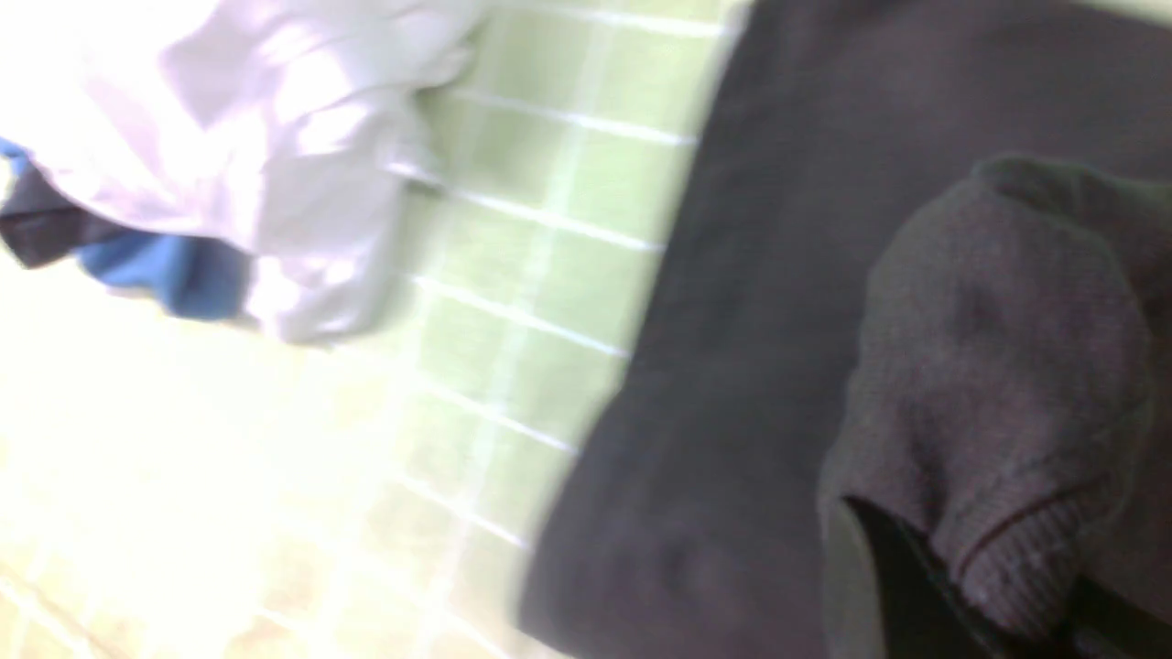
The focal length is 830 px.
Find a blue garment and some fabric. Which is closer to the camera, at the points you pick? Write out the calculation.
Blue garment: at (193, 271), depth ≈ 37.4 cm
Fabric: at (876, 92), depth ≈ 24.1 cm
Comparison: 24.1 < 37.4
Closer to the camera: fabric
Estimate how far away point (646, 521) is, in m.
0.273
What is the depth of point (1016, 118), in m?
0.226
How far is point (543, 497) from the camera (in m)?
0.297
